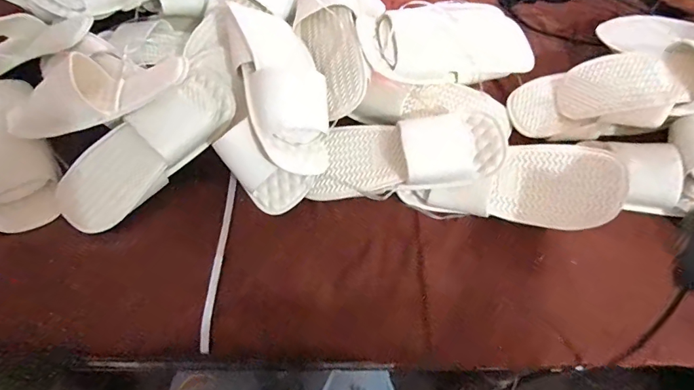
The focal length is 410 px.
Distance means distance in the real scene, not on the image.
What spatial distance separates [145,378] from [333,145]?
29.16 inches

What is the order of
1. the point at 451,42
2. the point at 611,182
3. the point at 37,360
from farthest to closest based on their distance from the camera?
the point at 37,360, the point at 451,42, the point at 611,182

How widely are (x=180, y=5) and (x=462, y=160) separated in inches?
19.44

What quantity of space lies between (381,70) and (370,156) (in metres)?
0.122

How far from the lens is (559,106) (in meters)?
0.574

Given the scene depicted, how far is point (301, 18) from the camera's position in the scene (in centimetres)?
60.3

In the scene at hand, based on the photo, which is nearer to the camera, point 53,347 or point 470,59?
point 470,59

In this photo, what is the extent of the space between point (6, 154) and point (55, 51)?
7.50 inches

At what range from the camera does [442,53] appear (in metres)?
0.564

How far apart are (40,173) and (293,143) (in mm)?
320

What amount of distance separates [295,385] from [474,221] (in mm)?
395

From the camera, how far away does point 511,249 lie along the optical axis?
0.524 meters

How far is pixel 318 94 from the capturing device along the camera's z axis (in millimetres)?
527

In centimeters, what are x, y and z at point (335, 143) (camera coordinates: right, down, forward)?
(-1.5, -6.7, 54.2)

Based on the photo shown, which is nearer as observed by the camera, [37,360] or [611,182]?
[611,182]

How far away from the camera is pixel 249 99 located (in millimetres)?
497

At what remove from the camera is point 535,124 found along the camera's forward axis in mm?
577

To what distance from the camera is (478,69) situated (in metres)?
0.594

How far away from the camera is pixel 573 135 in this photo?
566 millimetres

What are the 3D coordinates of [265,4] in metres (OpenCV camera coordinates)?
(-0.123, -0.285, 0.620)

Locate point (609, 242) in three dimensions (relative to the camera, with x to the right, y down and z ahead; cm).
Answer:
(30.6, 5.6, 48.7)

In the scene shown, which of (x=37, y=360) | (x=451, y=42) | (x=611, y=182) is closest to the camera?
(x=611, y=182)

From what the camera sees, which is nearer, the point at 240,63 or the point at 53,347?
the point at 240,63
